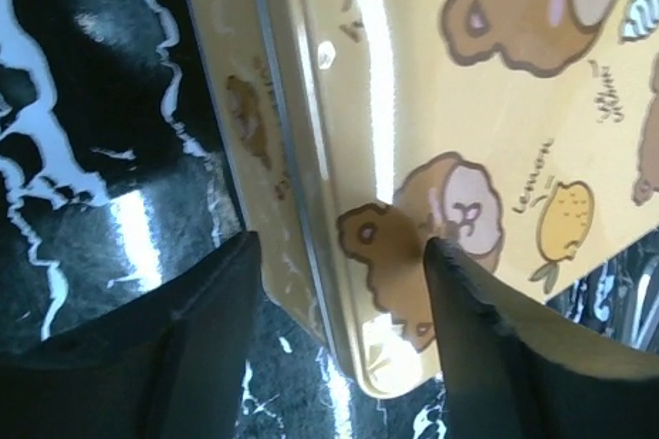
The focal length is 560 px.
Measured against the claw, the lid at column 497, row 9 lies right.
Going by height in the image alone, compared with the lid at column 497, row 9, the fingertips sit lower.
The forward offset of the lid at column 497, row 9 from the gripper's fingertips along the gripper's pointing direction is 4.1 cm.
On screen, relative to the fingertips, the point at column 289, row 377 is lower.
